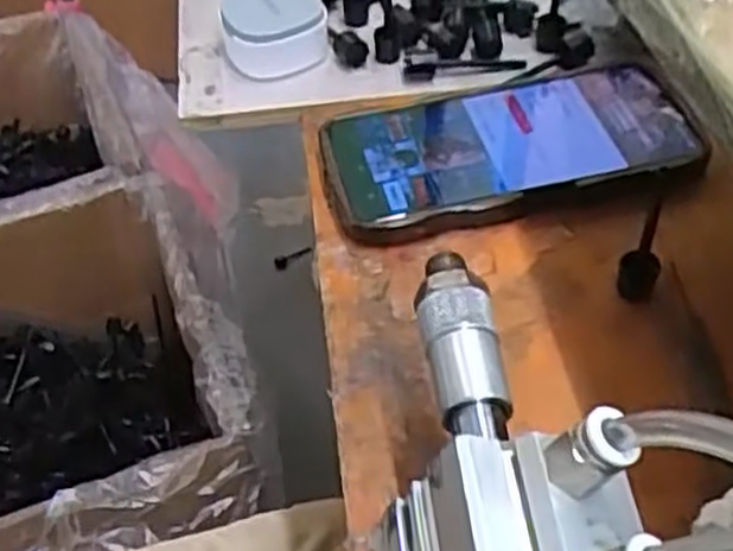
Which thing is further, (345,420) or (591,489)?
(345,420)

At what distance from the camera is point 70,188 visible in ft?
2.68

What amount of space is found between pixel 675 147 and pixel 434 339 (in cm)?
19.4

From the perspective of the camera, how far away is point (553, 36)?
0.48 metres

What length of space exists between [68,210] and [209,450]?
11.84 inches

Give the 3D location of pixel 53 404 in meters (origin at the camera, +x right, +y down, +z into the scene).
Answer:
(-0.295, 0.122, 0.833)

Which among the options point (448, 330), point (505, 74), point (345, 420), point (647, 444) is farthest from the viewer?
point (505, 74)

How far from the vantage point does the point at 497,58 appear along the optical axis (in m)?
0.48

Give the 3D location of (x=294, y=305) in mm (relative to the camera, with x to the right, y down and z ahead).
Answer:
(-107, 45, 1340)

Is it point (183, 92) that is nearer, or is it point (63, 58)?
point (183, 92)

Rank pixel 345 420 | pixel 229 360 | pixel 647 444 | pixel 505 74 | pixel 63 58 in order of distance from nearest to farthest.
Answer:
pixel 647 444 < pixel 345 420 < pixel 505 74 < pixel 229 360 < pixel 63 58

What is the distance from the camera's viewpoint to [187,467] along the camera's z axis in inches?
24.33

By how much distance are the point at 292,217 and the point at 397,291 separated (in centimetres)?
101.7

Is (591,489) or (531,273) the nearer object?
(591,489)

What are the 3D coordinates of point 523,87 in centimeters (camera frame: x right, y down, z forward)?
(7.6, -9.1, 44.6)

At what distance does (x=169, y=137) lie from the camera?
1076 mm

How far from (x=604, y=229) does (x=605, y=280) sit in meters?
0.03

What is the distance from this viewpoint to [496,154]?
0.41m

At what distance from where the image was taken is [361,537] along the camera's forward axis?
1.004 feet

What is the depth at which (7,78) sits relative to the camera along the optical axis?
1029 mm

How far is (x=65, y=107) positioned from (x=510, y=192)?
0.81 meters

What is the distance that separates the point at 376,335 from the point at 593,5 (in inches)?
9.02

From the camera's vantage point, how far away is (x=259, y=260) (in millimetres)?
1341
